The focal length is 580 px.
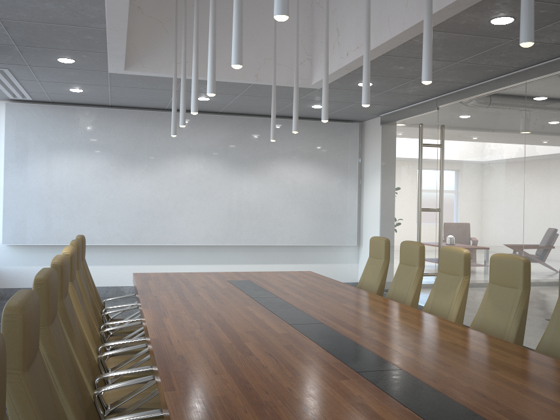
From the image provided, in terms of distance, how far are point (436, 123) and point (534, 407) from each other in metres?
7.00

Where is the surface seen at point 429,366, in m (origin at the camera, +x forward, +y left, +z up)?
(3.24, -0.83, -0.87)

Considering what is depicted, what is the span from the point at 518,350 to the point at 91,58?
5.72 m

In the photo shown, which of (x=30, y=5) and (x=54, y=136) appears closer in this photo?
(x=30, y=5)

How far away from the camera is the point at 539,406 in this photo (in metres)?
2.62

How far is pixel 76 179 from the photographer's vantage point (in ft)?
33.6

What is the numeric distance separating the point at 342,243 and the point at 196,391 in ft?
29.9

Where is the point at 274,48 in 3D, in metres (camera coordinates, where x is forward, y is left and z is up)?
(7.80, 0.08, 2.19)

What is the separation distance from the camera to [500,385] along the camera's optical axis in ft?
9.60

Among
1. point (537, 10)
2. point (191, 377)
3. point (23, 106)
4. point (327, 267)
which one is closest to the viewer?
point (191, 377)

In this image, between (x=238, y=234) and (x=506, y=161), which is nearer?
(x=506, y=161)

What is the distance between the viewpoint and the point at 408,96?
356 inches

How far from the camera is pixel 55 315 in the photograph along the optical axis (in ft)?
10.1

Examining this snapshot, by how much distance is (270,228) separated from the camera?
11242mm

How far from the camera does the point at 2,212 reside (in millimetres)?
10111

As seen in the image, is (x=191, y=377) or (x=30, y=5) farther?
(x=30, y=5)

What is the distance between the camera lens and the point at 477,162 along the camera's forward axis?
8.08 meters

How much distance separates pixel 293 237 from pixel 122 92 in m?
4.30

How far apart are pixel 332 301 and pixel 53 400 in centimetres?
323

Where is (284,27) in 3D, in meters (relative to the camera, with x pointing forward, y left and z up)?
(8.16, -0.06, 2.58)

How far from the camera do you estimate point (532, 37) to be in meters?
2.99

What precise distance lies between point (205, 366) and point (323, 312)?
5.95ft

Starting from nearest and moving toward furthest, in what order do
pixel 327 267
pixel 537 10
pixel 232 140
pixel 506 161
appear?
pixel 537 10
pixel 506 161
pixel 232 140
pixel 327 267
